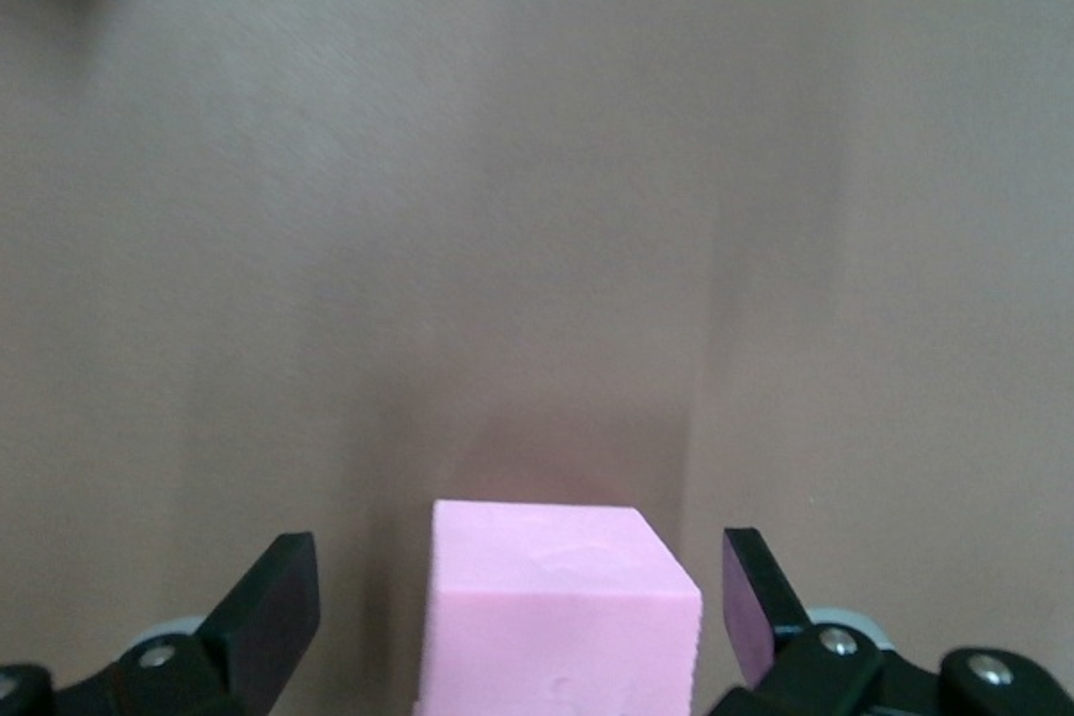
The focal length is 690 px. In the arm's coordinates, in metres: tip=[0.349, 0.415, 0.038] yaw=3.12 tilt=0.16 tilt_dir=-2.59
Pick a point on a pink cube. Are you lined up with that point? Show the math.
Pink cube: at (563, 610)
Where the gripper would land: (519, 542)
Gap right in the image ~ 0.009 m
Gap up in the image ~ -0.009 m
Image right, in the arm's axes = (cos(yaw), sin(yaw)) = (cos(3.12), sin(3.12)) = (-1.000, 0.022)
Image up, in the arm's axes = (-sin(yaw), cos(yaw)) = (-0.022, -1.000)
Move = gap right * image right + gap up * image up = 0.009 * (-1.000, 0.022) + (-0.009) * (-0.022, -1.000) = (-0.009, 0.009) m
Goal = tip + move = (0.349, 0.415) + (-0.009, 0.009) = (0.340, 0.424) m
Length of the move = sqrt((-0.009)**2 + 0.009**2) = 0.013 m
Lined up (within 0.02 m)? 0.013 < 0.02, so yes
